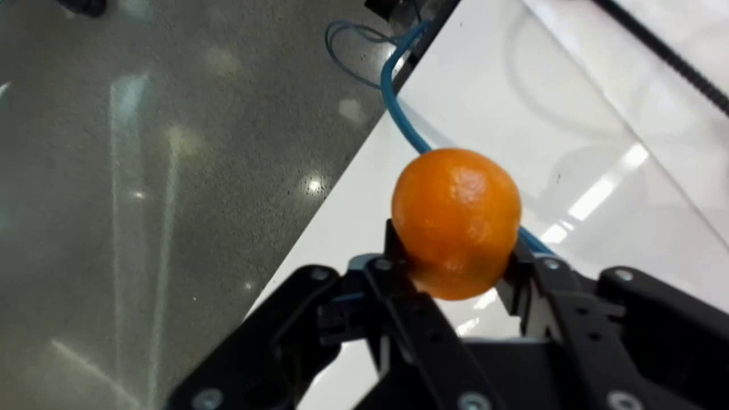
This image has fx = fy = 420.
How far does the fruit lie from the point of view of this shot in centimetres? 14.2
Would the fruit make it through a 10 centimetres-wide passage? Reply YES or NO. YES
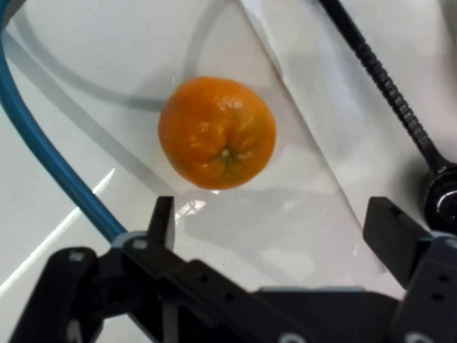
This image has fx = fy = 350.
How far does the small orange fruit lie from the point of view of this shot in centimetres? 15.4
Would the small orange fruit make it through a 3 centimetres-wide passage? Reply YES or NO. NO
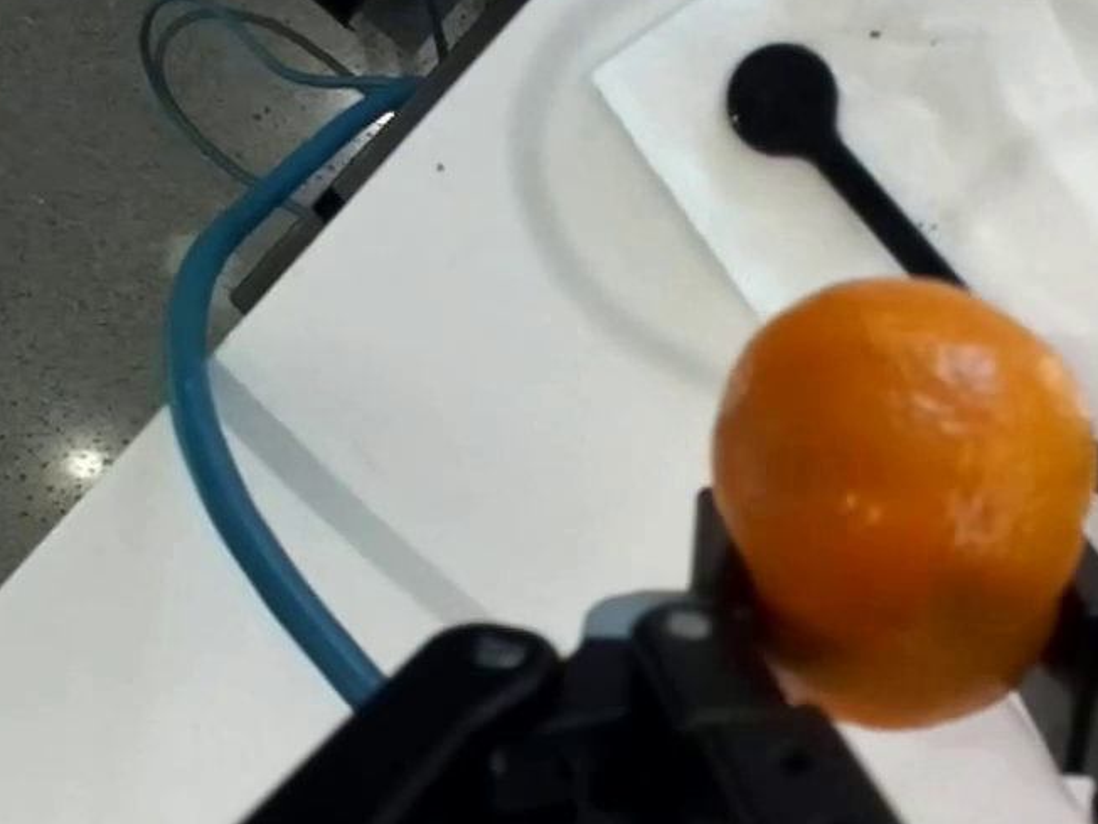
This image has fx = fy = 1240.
How far does the small round orange fruit lie from the point of view of this shot in centimetres? 13.7
Would the small round orange fruit make it through a 6 centimetres-wide passage? Reply YES or NO. YES
